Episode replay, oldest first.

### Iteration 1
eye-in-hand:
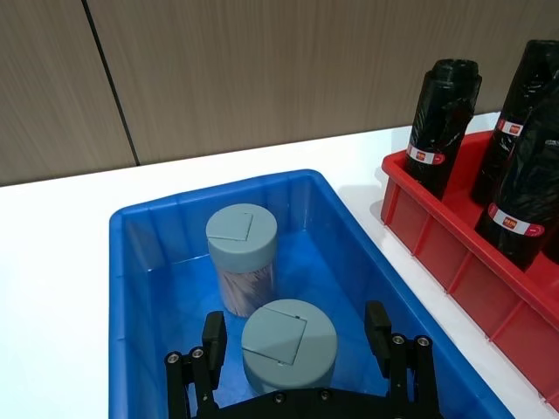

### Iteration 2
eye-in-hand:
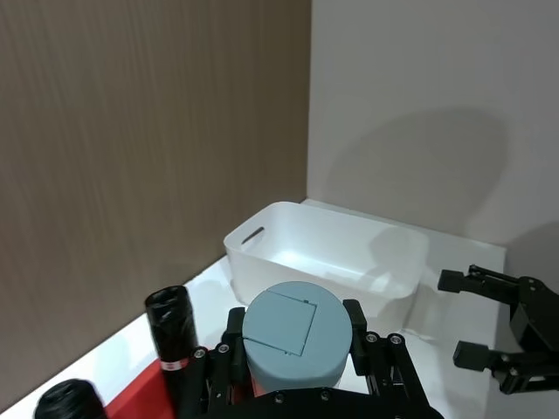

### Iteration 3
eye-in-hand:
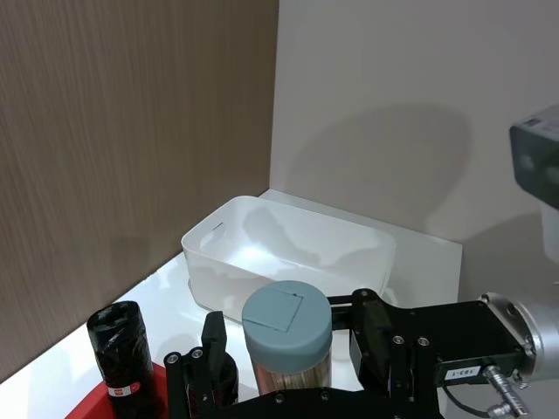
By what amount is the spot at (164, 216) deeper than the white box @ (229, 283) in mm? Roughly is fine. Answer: 121 mm
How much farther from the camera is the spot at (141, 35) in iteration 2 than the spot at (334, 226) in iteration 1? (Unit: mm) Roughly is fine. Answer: 178 mm
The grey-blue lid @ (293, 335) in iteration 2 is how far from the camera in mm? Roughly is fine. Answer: 161 mm
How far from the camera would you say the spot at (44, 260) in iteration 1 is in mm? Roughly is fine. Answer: 326 mm
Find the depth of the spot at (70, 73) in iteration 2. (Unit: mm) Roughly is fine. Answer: 399 mm
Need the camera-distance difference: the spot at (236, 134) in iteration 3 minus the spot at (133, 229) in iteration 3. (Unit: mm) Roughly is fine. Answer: 186 mm
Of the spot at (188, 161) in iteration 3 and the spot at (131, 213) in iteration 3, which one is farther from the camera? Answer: The spot at (188, 161) in iteration 3
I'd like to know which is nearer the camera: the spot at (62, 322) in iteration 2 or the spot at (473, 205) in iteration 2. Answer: The spot at (62, 322) in iteration 2
